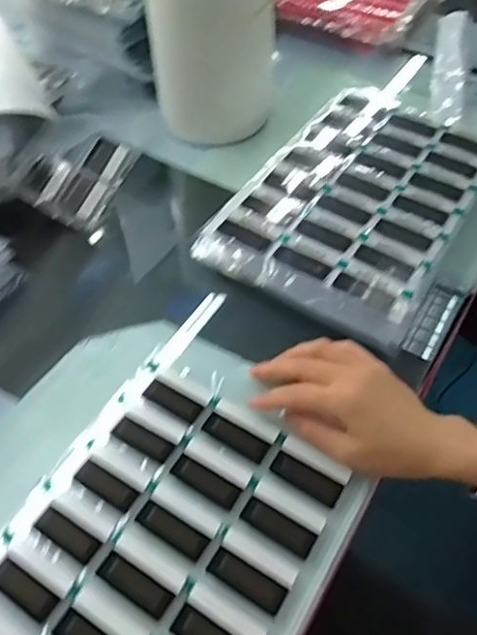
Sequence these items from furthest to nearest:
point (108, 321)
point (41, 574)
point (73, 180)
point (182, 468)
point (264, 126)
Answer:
point (108, 321), point (264, 126), point (73, 180), point (182, 468), point (41, 574)

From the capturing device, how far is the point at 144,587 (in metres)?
0.389

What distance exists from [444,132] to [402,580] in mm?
485

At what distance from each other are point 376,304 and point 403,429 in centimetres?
11.9

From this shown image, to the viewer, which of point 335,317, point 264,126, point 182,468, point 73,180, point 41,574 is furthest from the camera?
point 264,126

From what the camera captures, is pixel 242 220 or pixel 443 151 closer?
pixel 242 220

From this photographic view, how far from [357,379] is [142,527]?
0.606 feet

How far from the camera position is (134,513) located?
419 mm

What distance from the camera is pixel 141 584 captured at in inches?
15.36

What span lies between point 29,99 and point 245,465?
416 mm

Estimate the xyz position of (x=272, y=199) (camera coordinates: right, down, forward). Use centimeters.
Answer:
(3.4, -11.7, 57.3)

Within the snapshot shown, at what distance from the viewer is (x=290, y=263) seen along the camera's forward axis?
20.45 inches

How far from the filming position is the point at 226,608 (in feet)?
1.252

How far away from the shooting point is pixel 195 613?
1.245 feet

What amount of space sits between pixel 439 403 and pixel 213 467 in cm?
81.6

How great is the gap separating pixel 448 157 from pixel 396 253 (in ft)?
0.549

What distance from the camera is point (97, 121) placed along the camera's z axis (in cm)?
65.9

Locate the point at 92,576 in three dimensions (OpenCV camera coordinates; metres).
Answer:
(-0.097, 0.171, 0.393)

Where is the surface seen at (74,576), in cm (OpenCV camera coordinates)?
(-10.8, 17.2, 39.4)

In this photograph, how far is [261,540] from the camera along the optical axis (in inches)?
16.02

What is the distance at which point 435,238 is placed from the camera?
54.0 cm

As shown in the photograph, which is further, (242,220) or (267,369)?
(242,220)
